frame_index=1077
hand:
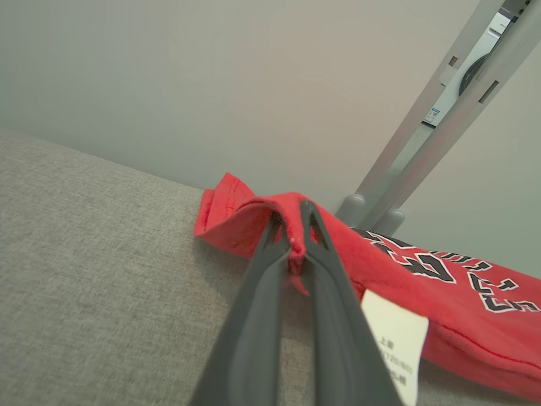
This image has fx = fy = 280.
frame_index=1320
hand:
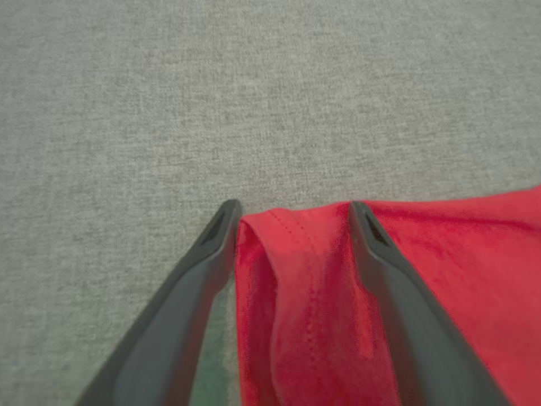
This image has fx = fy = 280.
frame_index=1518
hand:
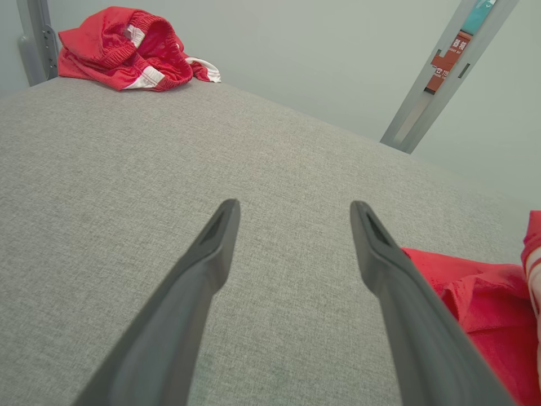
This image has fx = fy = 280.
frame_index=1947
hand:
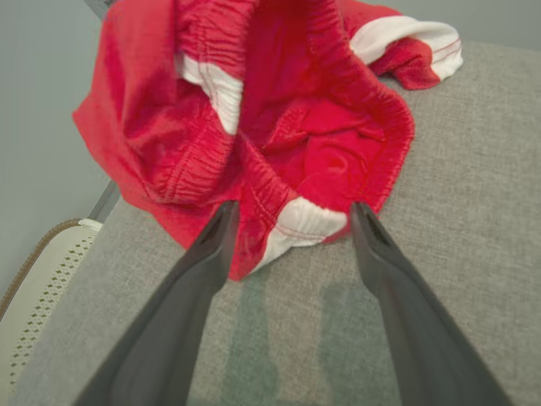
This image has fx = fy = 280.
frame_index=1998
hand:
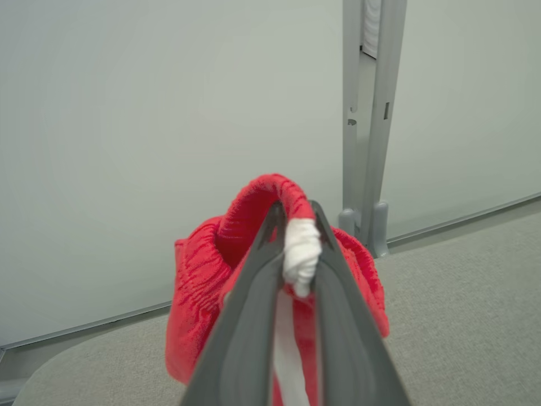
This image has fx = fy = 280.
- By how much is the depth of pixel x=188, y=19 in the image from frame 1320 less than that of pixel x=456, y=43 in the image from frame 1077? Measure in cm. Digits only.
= 21.1
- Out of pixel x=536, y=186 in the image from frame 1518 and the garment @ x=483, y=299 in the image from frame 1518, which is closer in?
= garment @ x=483, y=299 in the image from frame 1518
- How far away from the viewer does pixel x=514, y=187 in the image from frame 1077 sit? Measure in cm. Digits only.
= 45.6
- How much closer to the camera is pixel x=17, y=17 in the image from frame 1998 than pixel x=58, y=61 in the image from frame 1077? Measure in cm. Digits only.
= 5.8
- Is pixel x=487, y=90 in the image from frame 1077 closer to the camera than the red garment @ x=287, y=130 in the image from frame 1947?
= no
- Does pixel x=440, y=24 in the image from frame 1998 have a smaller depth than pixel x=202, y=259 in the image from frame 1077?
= no
